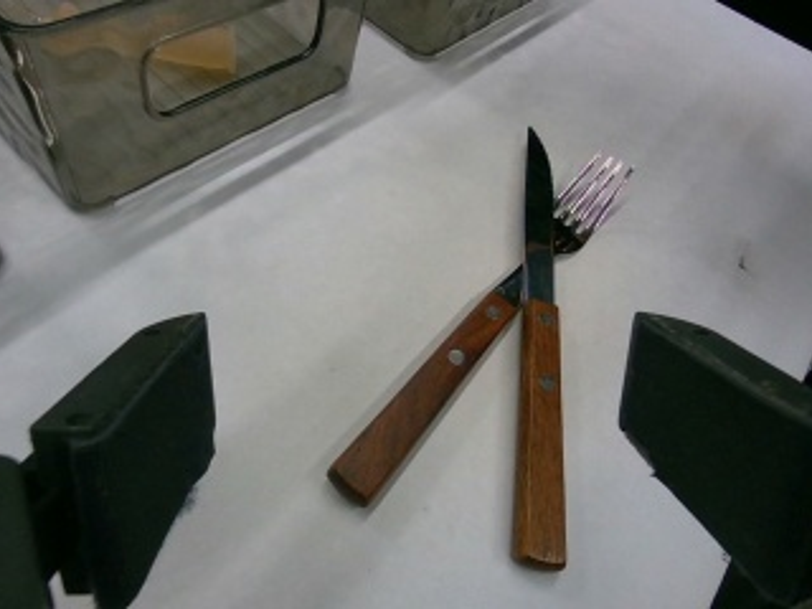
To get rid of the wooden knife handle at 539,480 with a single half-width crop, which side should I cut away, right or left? Right
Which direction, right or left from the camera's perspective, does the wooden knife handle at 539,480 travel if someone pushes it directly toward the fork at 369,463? Left
